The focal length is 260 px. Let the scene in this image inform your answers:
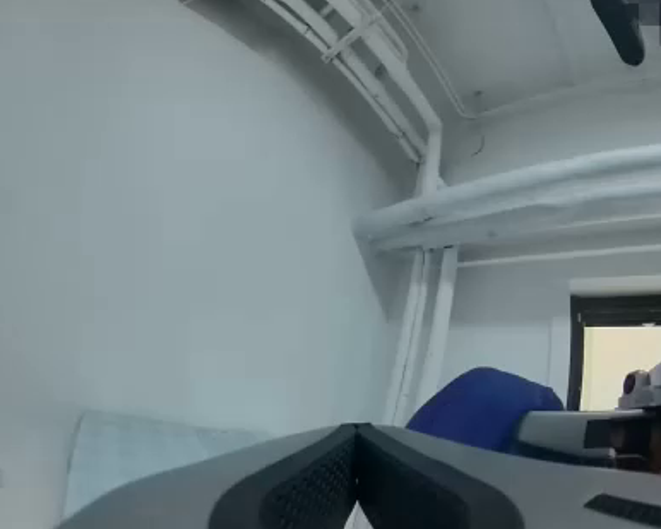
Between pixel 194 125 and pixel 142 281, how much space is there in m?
0.69

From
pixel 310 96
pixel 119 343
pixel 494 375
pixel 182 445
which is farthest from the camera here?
pixel 310 96

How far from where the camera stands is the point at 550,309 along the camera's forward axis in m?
1.03

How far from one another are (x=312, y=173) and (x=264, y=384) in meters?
1.14

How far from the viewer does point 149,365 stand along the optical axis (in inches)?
32.66

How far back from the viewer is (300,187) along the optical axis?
4.554 ft

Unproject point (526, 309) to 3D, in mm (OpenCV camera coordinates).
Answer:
(1019, 210, 1117)

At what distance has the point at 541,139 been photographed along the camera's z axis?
130.1 cm

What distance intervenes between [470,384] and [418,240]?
135.0cm

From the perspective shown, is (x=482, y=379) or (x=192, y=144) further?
(x=192, y=144)

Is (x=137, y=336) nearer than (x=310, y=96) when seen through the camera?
Yes

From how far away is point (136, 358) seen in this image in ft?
2.63

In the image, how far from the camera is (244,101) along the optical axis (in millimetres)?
1204

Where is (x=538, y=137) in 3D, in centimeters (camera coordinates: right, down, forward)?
(131.8, -87.3, 132.2)

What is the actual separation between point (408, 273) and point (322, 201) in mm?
813

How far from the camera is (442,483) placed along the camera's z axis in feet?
0.17

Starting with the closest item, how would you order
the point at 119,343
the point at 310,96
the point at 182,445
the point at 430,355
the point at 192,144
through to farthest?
the point at 182,445 < the point at 119,343 < the point at 192,144 < the point at 430,355 < the point at 310,96

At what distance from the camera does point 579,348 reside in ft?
3.21

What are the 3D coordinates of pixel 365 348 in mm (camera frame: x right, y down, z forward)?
(221, 536, 1579)

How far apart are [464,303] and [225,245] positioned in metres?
1.30

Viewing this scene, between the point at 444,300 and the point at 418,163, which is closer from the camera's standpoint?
the point at 444,300

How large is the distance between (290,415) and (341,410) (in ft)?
1.19

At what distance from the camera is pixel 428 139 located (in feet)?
4.87
